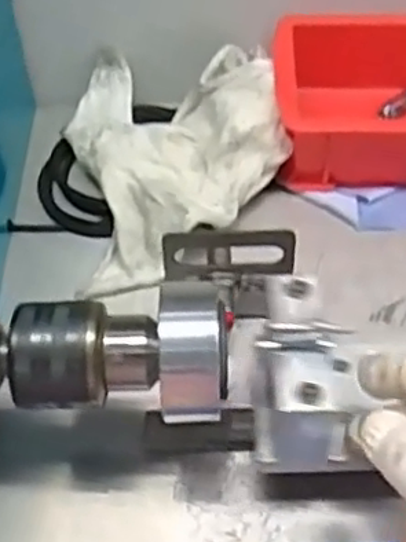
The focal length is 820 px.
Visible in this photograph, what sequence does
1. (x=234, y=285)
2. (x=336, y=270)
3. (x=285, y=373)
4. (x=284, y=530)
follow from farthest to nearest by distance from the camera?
(x=336, y=270), (x=234, y=285), (x=284, y=530), (x=285, y=373)

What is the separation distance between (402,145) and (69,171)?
0.19 meters

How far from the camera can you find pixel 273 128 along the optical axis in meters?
0.43

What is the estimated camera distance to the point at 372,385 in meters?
0.30

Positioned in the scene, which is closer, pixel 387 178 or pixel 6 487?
pixel 6 487

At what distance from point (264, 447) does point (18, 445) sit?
11.9cm

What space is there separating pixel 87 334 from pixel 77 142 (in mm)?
198

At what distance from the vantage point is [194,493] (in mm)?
357

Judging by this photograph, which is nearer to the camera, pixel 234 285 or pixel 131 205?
pixel 234 285

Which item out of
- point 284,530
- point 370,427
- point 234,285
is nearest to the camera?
point 370,427

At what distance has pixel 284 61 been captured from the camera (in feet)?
1.48

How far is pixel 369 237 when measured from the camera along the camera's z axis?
17.34 inches

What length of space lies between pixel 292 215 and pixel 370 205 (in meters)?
0.04

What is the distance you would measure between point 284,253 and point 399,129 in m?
0.11

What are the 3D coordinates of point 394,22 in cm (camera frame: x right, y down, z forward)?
(11.1, -14.4, 47.0)

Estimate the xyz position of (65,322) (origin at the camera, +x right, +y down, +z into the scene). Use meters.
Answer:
(-0.051, 0.019, 0.305)

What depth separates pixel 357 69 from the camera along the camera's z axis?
48.3 cm

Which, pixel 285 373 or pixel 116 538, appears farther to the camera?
pixel 116 538

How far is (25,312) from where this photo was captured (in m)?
0.31

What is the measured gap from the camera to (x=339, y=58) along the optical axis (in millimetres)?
480

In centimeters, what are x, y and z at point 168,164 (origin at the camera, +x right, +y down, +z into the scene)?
(-1.9, -5.9, 45.1)

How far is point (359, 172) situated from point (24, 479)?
239mm

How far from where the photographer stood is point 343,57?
48.0 cm
